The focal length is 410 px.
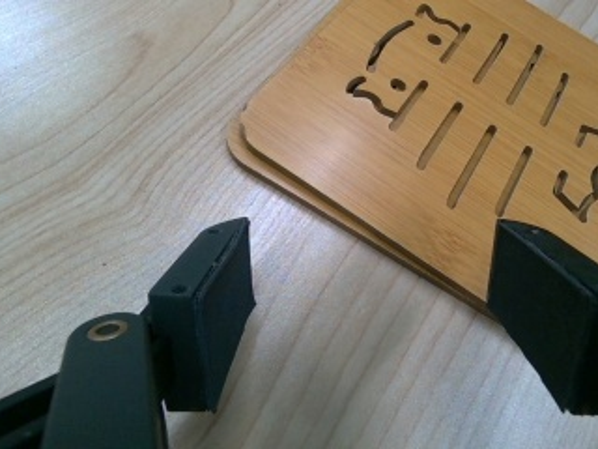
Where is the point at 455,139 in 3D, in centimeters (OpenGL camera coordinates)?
(5.5, 3.0, -13.7)

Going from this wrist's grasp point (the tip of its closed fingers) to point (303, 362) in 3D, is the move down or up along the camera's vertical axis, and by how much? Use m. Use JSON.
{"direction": "down", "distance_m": 0.030}

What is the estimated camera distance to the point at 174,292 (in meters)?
0.07

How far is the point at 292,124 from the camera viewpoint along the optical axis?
13.2 centimetres

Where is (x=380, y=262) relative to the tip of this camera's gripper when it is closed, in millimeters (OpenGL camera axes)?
(5, -4, -13)

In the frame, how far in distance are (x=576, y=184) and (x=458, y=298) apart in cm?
6.3

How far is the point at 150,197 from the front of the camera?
127 mm

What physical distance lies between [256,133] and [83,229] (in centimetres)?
5.7

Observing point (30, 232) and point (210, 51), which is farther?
point (210, 51)

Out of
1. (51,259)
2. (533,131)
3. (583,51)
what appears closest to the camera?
(51,259)

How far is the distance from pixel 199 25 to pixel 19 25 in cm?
5.9

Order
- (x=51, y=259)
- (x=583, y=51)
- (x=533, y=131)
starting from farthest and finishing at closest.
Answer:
(x=583, y=51) → (x=533, y=131) → (x=51, y=259)

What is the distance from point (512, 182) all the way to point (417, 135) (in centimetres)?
3.8

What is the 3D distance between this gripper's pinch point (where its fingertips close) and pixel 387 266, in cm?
1.6

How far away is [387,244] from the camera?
12.3 cm

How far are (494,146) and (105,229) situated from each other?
0.13 metres

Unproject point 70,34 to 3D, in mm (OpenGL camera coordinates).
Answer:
(-79, 66, -147)

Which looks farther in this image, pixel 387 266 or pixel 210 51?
pixel 210 51

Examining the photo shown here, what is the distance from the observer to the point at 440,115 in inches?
5.54

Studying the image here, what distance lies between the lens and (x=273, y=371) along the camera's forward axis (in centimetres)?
11.1

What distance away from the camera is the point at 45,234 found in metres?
0.12

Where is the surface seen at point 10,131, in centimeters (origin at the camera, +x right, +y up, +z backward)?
(-8.7, 2.8, -13.1)

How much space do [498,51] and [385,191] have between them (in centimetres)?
8.8

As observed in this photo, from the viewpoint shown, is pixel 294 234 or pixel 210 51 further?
pixel 210 51

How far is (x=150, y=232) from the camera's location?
0.12 metres

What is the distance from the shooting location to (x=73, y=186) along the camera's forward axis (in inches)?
4.96

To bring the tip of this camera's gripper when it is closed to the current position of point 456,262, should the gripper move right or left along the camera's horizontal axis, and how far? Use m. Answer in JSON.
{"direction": "right", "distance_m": 0.028}
